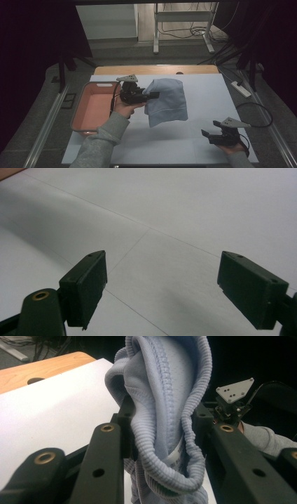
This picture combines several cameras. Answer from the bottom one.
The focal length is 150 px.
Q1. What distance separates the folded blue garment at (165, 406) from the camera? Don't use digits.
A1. Nine centimetres

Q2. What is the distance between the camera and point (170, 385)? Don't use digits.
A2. Nine centimetres

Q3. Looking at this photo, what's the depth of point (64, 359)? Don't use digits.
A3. Fifty-three centimetres

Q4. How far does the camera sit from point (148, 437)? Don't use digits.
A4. Eight centimetres

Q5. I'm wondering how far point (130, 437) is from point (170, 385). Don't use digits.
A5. Four centimetres

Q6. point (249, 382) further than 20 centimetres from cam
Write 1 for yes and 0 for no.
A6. 1

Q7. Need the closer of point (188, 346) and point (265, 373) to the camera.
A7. Point (188, 346)

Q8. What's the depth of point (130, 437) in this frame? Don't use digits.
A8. Nine centimetres

